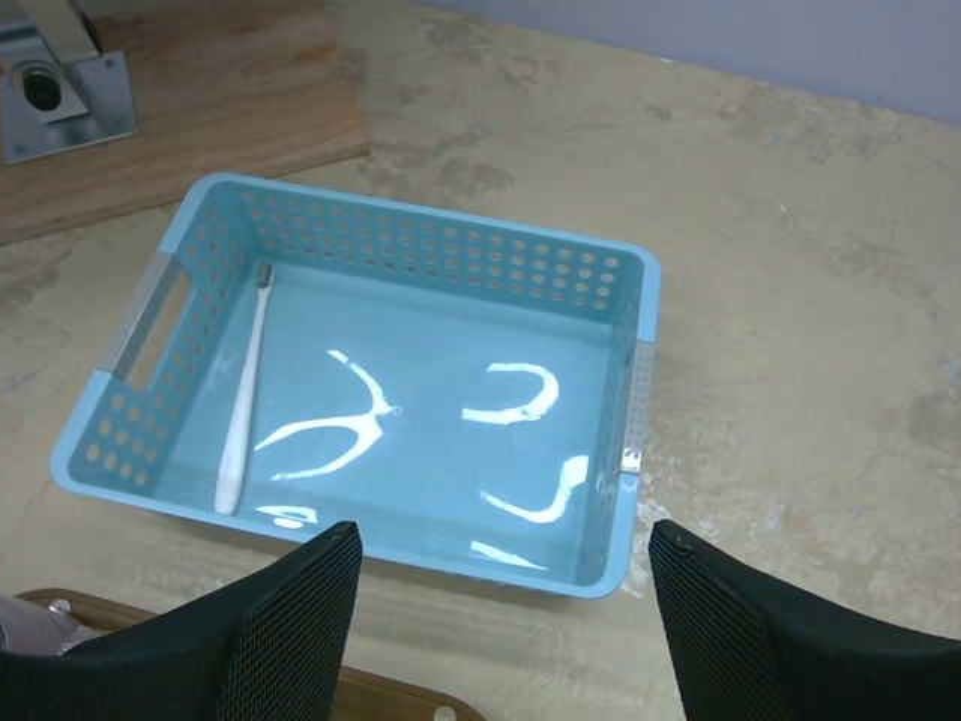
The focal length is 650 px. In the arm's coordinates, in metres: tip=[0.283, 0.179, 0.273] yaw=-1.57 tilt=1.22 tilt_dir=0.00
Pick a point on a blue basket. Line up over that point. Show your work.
Blue basket: at (458, 346)
Where the gripper would land: (503, 641)
Gap right in the picture ~ -0.032 m
Gap up in the picture ~ 0.189 m
Picture right, in the arm's axes = (cos(yaw), sin(yaw)) = (cos(-1.57), sin(-1.57)) = (0.001, -1.000)
Picture up, in the arm's axes = (-sin(yaw), cos(yaw)) = (1.000, 0.001)
Move = gap right * picture right + gap up * picture up = -0.032 * (0.001, -1.000) + 0.189 * (1.000, 0.001) = (0.189, 0.032) m
Goal = tip + move = (0.283, 0.179) + (0.189, 0.032) = (0.472, 0.211) m
Length of the move = sqrt(0.189**2 + 0.032**2) = 0.192 m
Already lined up (within 0.02 m)? 0.192 >= 0.02, so no
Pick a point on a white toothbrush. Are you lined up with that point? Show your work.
White toothbrush: at (241, 416)
Where the gripper would land: (503, 641)
Gap right in the picture ~ -0.171 m
Gap up in the picture ~ 0.134 m
Picture right, in the arm's axes = (cos(yaw), sin(yaw)) = (cos(-1.57), sin(-1.57)) = (0.001, -1.000)
Picture up, in the arm's axes = (-sin(yaw), cos(yaw)) = (1.000, 0.001)
Move = gap right * picture right + gap up * picture up = -0.171 * (0.001, -1.000) + 0.134 * (1.000, 0.001) = (0.134, 0.171) m
Goal = tip + move = (0.283, 0.179) + (0.134, 0.171) = (0.417, 0.350) m
Length of the move = sqrt(0.134**2 + 0.171**2) = 0.217 m
Lined up (within 0.02 m)? 0.217 >= 0.02, so no
